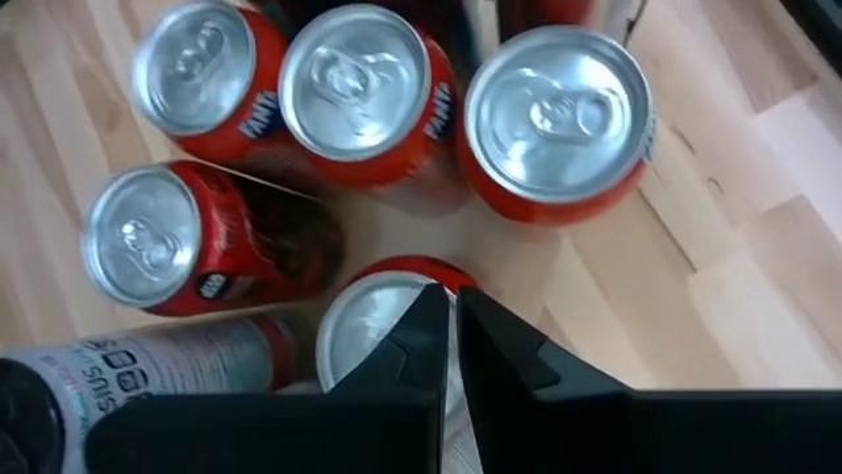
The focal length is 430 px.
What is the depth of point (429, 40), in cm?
14.7
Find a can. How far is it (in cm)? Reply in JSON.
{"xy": [205, 242], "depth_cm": 15.5}
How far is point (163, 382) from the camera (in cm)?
15.4
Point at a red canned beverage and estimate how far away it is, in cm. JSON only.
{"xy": [366, 90], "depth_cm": 14.5}
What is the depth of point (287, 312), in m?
0.26
